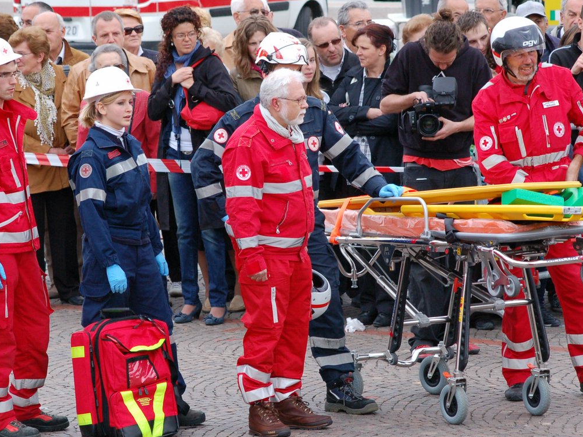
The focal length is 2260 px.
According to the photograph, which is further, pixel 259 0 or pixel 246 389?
pixel 259 0

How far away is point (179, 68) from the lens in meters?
16.2

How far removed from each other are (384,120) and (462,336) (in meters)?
4.30

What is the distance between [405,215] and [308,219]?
0.58 metres

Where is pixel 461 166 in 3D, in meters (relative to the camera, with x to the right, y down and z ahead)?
(1.15, -0.35, 15.25)

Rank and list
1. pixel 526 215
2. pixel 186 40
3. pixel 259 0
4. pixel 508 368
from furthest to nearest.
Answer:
pixel 259 0
pixel 186 40
pixel 508 368
pixel 526 215

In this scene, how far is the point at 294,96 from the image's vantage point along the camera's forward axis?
38.3 feet

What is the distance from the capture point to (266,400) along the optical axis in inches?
469

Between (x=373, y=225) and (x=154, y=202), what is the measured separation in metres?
5.74

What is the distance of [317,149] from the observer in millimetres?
12672

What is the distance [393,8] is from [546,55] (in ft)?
82.0

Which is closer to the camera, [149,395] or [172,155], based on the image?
[149,395]

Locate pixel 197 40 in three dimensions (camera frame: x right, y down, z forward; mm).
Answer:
(-681, -1283, 16330)

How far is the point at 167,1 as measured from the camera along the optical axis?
32185 mm

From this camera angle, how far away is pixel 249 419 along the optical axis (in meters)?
11.9

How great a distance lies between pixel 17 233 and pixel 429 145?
3987 mm

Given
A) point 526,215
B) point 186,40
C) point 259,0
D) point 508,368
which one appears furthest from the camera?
point 259,0

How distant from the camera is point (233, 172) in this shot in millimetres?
11668

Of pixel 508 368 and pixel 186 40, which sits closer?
pixel 508 368

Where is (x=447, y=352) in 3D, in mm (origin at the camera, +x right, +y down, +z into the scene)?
(850, 733, 12373)

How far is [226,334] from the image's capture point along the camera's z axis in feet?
52.1

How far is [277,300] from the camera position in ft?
38.5

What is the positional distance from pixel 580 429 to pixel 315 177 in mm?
2121
